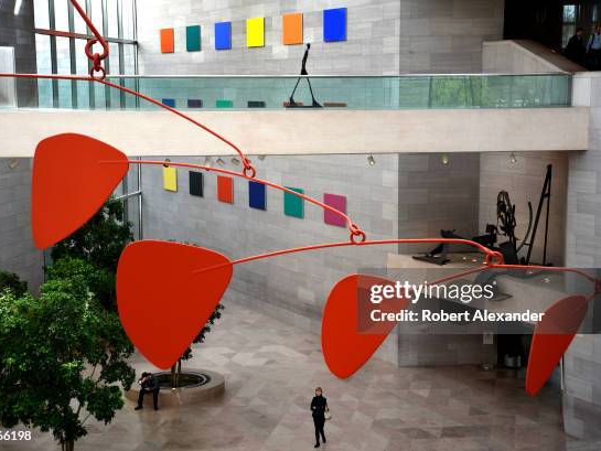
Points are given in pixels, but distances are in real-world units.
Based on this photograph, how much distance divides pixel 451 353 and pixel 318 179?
259 inches

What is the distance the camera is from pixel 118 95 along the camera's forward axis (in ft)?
58.0

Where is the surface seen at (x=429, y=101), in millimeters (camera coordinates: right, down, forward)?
(2729, -2613, 18622)

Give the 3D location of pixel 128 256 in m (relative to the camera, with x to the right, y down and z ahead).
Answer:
(-1.22, 0.22, 6.24)

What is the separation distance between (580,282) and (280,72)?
12.5m

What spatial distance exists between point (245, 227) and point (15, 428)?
12202 mm

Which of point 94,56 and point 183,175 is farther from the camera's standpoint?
point 183,175

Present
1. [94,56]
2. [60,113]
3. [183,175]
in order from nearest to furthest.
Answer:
[94,56], [60,113], [183,175]

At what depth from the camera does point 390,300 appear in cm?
678

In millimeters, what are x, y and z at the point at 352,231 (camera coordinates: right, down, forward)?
(344, 37, 5838)

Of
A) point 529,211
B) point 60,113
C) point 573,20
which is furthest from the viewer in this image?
point 573,20

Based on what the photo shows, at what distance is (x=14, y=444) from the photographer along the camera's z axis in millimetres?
19160

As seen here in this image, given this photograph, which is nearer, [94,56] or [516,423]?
[94,56]

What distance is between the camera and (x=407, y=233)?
2361cm

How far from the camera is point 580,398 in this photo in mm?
19199

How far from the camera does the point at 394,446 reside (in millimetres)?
18821

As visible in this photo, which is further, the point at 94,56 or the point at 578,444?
the point at 578,444

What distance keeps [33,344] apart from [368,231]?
1164 centimetres

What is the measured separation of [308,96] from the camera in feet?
59.9

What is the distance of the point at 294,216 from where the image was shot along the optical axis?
27.6 meters

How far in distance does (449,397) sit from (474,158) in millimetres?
6630

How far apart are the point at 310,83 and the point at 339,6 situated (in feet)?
24.9

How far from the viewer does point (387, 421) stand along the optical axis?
66.2ft
